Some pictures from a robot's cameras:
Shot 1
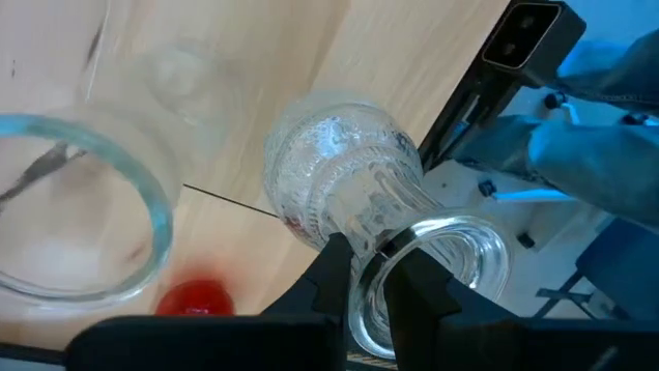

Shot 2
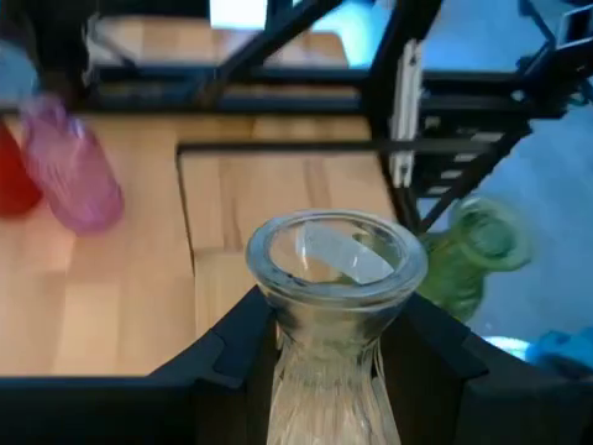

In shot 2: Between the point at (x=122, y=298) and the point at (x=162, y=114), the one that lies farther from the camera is the point at (x=162, y=114).
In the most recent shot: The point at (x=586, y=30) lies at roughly 18.6 inches from the camera.
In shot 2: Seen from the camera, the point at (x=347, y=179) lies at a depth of 18.3 inches.
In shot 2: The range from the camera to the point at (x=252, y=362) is 2.4 inches.
